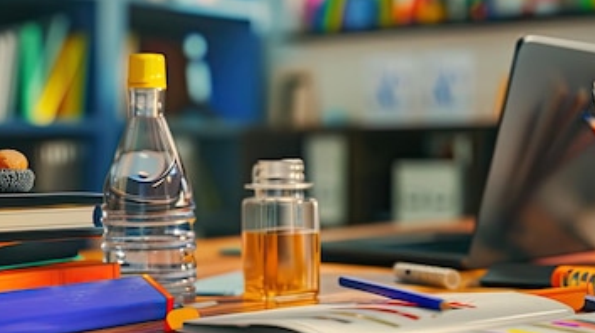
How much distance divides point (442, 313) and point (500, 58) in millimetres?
3244

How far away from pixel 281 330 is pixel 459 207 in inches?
117

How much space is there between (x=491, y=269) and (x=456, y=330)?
1.61 ft

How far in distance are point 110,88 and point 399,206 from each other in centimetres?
102

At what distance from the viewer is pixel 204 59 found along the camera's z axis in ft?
14.5

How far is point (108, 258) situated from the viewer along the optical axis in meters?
1.04

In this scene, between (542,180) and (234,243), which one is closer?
(542,180)

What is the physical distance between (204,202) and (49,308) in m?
3.40

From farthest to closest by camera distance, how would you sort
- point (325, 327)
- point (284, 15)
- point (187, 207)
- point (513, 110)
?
point (284, 15) → point (513, 110) → point (187, 207) → point (325, 327)

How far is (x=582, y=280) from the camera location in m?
1.06

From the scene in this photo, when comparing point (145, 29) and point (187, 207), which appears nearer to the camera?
point (187, 207)

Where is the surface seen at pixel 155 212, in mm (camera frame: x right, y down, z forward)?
(-124, 41, 1017)

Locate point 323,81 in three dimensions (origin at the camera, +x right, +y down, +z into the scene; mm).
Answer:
(98, -319, 4378)

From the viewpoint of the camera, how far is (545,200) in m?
1.38

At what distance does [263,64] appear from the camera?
4462 millimetres

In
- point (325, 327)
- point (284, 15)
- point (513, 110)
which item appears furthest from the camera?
point (284, 15)

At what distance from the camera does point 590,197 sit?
145 cm

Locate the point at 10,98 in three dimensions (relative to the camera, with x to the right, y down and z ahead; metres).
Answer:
(-0.87, -0.21, 3.51)

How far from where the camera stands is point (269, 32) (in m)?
4.48

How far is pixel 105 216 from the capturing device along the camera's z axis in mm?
1030

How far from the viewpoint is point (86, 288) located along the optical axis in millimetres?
893

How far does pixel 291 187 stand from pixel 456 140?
120 inches

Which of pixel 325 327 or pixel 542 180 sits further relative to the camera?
pixel 542 180
